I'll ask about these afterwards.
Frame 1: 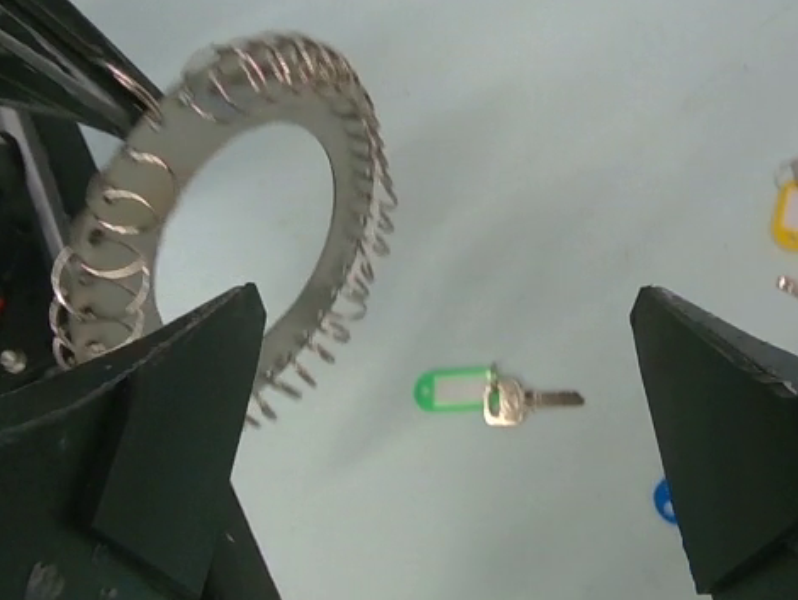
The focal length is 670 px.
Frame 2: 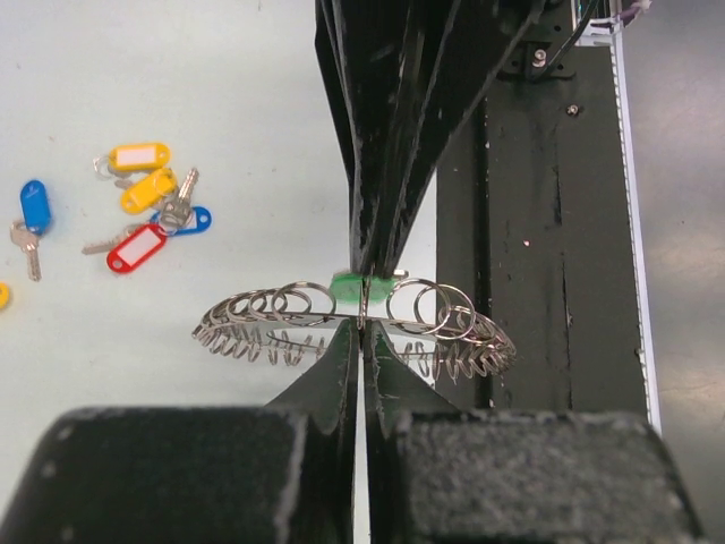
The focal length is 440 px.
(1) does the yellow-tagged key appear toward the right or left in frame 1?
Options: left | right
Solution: right
